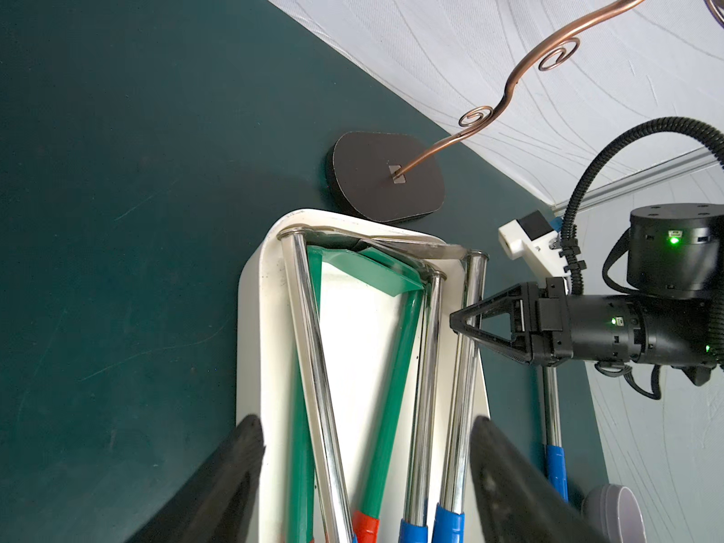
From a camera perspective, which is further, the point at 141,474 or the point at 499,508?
the point at 141,474

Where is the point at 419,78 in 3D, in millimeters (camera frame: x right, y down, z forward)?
(96, -300, 492)

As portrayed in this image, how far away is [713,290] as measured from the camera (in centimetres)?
19.8

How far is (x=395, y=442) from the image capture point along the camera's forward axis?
1.113ft

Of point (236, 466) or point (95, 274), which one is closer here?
point (236, 466)

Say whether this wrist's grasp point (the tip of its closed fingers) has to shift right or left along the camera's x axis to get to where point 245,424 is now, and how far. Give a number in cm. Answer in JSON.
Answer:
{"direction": "left", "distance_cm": 3.5}

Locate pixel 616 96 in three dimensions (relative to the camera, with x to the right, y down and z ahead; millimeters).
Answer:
(455, -293, 525)

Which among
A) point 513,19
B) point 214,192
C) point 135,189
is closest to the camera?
point 135,189

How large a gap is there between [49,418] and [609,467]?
901 millimetres

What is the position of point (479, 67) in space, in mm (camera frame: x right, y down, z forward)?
(191, -308, 478)

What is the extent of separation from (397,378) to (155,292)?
0.242 m

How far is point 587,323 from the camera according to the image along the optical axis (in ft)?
0.783

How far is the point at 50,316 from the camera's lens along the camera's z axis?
205 mm

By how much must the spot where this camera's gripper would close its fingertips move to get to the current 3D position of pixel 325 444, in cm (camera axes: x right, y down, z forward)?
(-3.0, 7.7, 14.3)

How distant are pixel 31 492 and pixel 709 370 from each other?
45.0 cm

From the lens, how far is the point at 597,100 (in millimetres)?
532

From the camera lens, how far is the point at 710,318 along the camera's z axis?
0.665ft

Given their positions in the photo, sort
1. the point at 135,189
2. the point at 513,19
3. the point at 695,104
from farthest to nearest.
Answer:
the point at 695,104 > the point at 513,19 > the point at 135,189

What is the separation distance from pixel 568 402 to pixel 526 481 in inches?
26.93

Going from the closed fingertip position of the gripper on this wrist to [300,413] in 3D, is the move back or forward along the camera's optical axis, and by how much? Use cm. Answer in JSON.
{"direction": "forward", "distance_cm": 16.9}

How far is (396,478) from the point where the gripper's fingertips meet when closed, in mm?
285

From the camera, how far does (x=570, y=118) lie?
567 mm

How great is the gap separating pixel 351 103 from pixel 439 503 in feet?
1.479

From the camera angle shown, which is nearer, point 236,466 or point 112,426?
point 236,466

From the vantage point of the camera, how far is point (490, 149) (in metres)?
0.635

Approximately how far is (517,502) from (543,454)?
1.856 feet

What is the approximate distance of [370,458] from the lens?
316 millimetres
